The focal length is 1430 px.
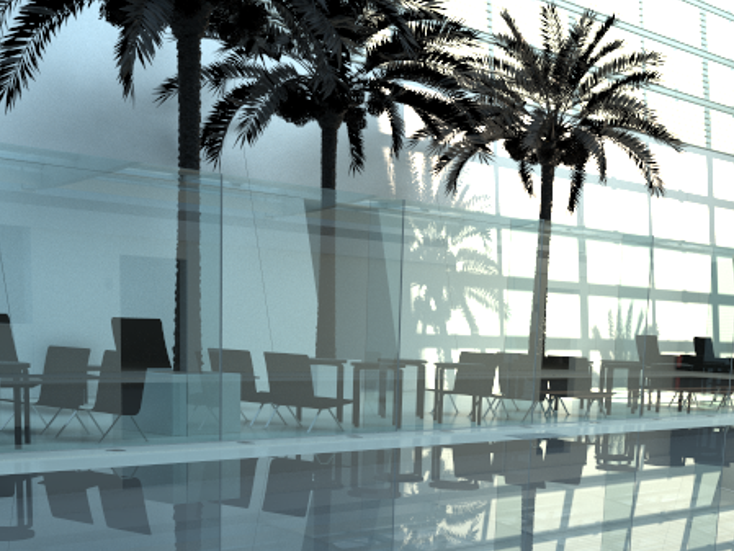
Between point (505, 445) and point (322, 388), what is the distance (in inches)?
86.4

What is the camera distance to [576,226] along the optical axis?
1995 centimetres

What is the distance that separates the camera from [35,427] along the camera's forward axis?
524 inches

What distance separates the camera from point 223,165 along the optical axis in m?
24.4

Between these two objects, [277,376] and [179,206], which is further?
[277,376]

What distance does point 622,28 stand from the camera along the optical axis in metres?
35.1

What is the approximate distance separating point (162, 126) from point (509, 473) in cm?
1174

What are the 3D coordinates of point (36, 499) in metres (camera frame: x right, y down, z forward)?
(-2.40, 1.59, 10.42)

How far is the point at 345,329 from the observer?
16.5 m

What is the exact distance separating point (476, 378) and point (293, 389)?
10.9 ft

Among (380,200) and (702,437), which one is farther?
(702,437)

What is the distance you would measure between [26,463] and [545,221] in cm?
894

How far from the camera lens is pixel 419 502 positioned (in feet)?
36.1

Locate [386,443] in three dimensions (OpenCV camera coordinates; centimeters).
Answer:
(21, 181, 1590)

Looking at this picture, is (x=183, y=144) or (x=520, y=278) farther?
(x=520, y=278)

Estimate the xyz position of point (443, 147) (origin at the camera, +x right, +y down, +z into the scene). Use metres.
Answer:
(1.35, -2.12, 26.27)

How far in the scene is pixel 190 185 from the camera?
14.8 meters

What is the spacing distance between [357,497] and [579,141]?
53.7 feet

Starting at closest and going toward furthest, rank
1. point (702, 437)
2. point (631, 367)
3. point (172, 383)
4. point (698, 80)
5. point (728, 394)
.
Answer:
point (172, 383), point (702, 437), point (631, 367), point (728, 394), point (698, 80)

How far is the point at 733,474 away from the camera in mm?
14060

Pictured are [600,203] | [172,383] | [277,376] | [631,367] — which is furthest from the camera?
[600,203]

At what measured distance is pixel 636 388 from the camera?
840 inches

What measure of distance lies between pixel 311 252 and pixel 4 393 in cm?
418
